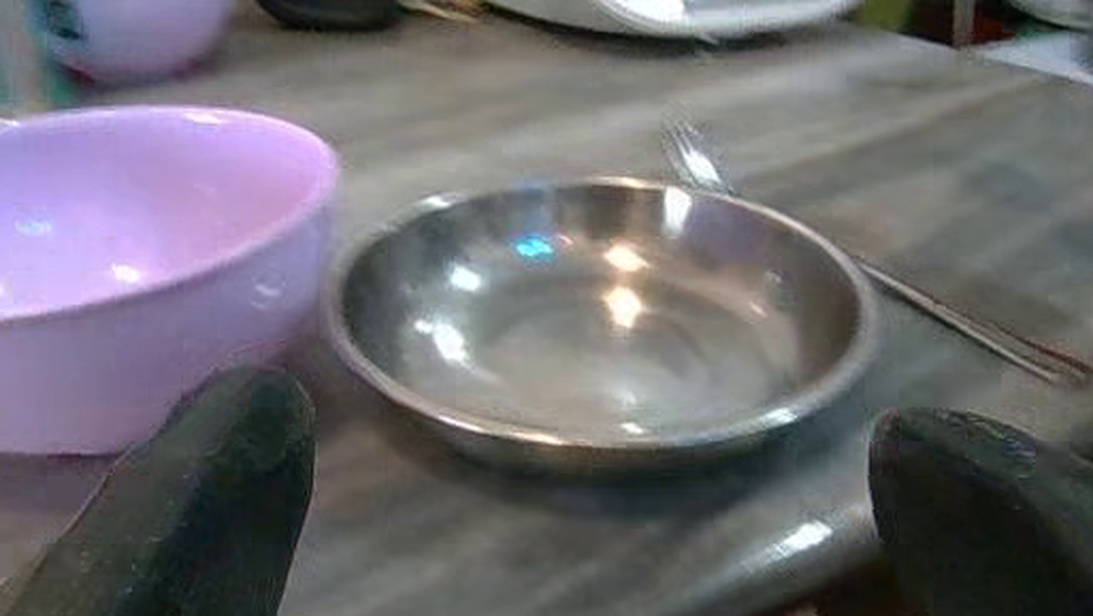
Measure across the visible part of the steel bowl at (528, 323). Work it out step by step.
Actual size ≈ 15.0 cm
Edge pixels: (327, 323), (876, 323)
Size in the image = 876 − 327 = 549 px
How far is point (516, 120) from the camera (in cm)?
46.7
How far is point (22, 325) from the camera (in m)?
0.166
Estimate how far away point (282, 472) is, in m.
0.088
